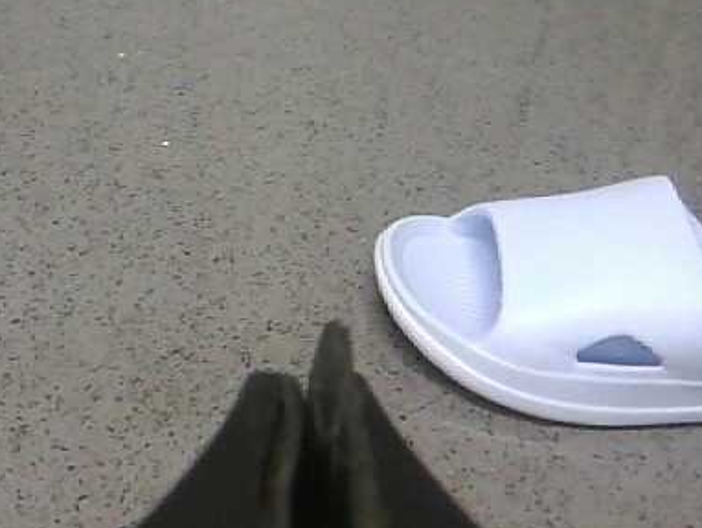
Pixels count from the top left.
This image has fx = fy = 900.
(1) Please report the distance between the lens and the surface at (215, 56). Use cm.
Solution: The depth is 55.5cm.
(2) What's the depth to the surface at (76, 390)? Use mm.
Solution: Close to 341mm.
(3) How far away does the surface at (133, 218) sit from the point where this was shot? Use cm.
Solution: The depth is 42.5cm.
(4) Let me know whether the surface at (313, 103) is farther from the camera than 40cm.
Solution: yes
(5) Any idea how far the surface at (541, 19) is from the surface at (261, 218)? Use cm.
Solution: About 30.8cm apart.
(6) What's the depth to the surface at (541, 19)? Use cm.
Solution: Roughly 63.7cm.
